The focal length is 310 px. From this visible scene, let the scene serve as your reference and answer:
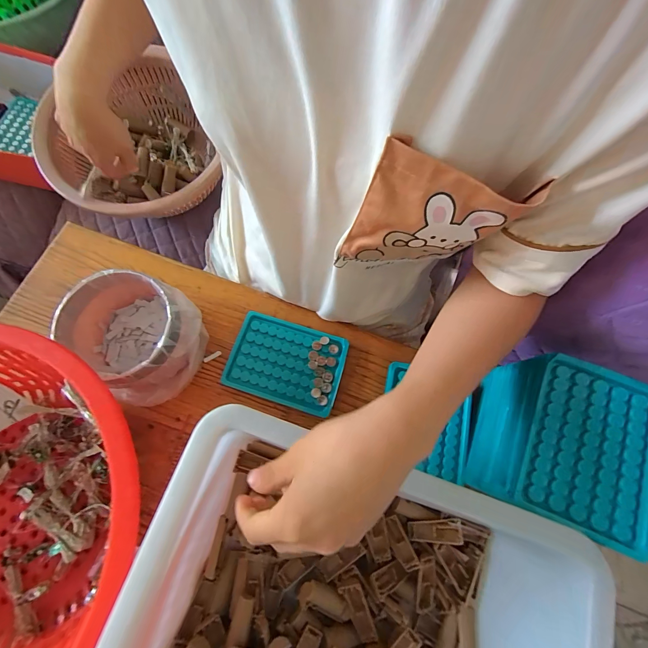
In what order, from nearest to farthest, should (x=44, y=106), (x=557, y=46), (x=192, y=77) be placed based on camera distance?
1. (x=557, y=46)
2. (x=192, y=77)
3. (x=44, y=106)

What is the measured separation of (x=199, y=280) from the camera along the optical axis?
411 mm

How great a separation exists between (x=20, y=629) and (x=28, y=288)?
35.7 cm

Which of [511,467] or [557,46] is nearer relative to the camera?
[557,46]

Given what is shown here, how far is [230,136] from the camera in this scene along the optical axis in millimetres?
210

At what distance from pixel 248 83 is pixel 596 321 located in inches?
13.00

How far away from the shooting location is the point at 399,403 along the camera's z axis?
19.0 cm

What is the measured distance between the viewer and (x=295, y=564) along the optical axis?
304 millimetres

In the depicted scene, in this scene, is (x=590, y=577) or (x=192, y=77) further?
(x=590, y=577)

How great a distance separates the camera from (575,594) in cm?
23.0

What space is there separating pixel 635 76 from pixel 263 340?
35.0 centimetres

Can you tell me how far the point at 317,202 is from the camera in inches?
9.39

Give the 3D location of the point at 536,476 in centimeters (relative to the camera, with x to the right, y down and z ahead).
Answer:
(16.9, 12.2, 25.3)

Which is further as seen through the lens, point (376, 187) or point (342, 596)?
point (342, 596)

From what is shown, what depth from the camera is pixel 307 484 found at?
182 mm

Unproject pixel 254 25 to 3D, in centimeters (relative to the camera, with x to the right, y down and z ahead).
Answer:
(-3.7, -15.9, 16.2)

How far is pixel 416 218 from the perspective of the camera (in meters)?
0.204

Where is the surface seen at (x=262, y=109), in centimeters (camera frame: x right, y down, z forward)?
(-3.9, -13.6, 19.3)

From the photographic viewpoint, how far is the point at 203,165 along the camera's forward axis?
0.550 metres

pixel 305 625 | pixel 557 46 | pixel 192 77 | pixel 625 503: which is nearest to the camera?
pixel 557 46

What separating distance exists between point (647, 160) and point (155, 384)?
0.424 meters

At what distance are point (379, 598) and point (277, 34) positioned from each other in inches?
17.02

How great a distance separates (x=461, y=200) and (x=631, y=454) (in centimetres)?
25.1
